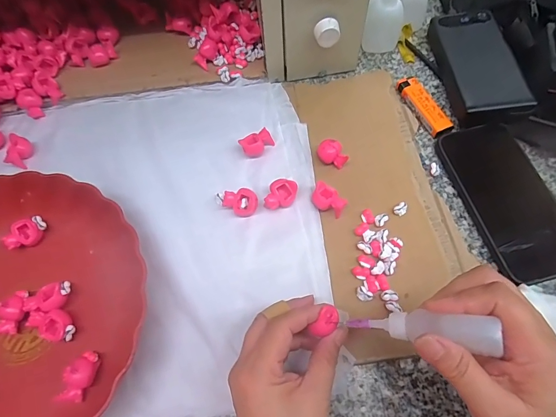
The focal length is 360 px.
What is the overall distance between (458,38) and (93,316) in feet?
1.58

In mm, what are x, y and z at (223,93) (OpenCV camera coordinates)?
(-62, -132, 410)

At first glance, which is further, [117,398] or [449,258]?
[449,258]

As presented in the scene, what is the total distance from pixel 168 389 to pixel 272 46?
345 millimetres

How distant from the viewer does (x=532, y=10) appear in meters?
0.41

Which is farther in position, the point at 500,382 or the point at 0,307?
the point at 0,307

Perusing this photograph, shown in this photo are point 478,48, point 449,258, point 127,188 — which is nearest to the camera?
point 449,258

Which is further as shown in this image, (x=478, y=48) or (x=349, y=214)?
(x=478, y=48)

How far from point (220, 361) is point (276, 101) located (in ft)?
0.88

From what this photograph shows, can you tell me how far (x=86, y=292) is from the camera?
0.33m

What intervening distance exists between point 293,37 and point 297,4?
36 mm

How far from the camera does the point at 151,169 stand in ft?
1.23

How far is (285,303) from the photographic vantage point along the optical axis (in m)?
0.27

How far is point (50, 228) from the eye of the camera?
35.0 centimetres

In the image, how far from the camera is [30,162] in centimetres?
38.8

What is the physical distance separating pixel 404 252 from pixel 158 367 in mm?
235

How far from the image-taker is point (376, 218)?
340 mm

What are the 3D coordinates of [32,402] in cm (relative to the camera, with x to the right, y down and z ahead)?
(-19.7, 15.6, 28.7)

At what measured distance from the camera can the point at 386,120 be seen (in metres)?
0.40

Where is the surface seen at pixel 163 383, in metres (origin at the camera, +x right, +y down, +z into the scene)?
(-0.094, 0.144, 0.294)

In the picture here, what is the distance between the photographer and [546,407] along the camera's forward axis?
190 mm

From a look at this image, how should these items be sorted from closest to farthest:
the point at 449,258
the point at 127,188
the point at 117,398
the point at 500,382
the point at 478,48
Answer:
the point at 500,382, the point at 117,398, the point at 449,258, the point at 127,188, the point at 478,48
